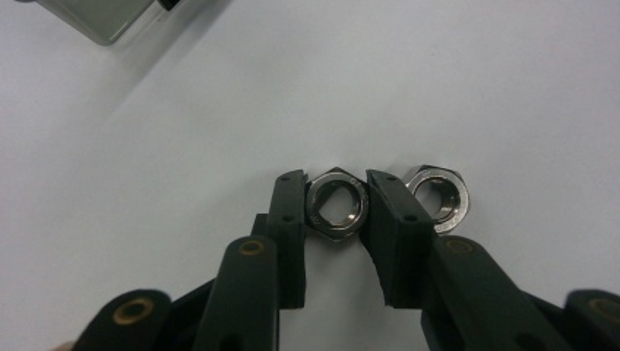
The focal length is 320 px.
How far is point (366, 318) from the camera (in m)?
0.109
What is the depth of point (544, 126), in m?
0.112
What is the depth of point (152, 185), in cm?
11.2
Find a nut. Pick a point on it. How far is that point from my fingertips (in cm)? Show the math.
Where the fingertips would meet: at (336, 196), depth ≈ 11.4 cm
Nut: at (445, 179), depth ≈ 9.2 cm
Ahead = object depth − fingertip depth = 9.2 − 11.4 = -2.2 cm
Right of the fingertips ≈ 3.0 cm
Down from the fingertips ≈ -0.6 cm
Straight-line distance = √(ahead² + right² + down²) = √((-2.2)² + 3.0² + (-0.6)²) = 3.8 cm
